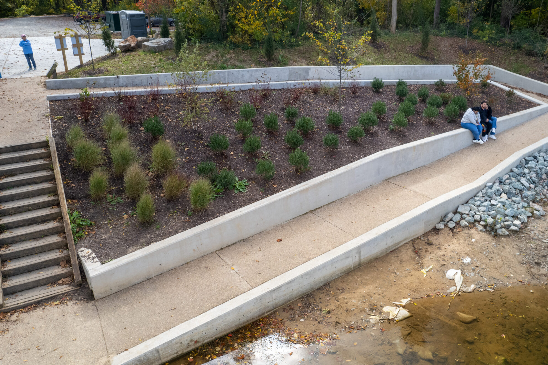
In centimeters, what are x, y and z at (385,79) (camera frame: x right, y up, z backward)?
(454, 417, -1544)

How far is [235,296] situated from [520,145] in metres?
9.03

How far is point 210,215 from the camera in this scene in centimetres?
702

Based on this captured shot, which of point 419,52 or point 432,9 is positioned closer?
point 419,52

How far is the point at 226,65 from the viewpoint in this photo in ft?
49.2

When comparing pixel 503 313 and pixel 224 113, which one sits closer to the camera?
pixel 503 313

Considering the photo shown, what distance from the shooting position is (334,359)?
5.22 metres

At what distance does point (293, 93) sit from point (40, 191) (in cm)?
720

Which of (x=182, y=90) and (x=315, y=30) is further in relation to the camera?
(x=315, y=30)

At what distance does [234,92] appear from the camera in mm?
11682

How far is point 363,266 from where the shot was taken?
6831 millimetres

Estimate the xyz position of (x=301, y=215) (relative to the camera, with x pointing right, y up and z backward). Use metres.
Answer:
(0.57, -0.67, -7.74)

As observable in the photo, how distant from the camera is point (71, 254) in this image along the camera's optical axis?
6382 mm

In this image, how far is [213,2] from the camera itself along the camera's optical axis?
17.3 metres

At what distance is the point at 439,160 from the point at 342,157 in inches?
112

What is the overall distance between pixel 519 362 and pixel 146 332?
5074 millimetres

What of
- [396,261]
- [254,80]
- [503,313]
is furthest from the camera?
[254,80]

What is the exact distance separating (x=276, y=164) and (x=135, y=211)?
118 inches

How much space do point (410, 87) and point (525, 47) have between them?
803 cm

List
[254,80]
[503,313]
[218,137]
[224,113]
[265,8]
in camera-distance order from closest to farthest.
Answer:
[503,313] → [218,137] → [224,113] → [254,80] → [265,8]

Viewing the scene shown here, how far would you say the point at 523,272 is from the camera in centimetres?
653

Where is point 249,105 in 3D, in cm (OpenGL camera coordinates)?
(-62, 202, -1025)

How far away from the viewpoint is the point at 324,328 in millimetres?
5682
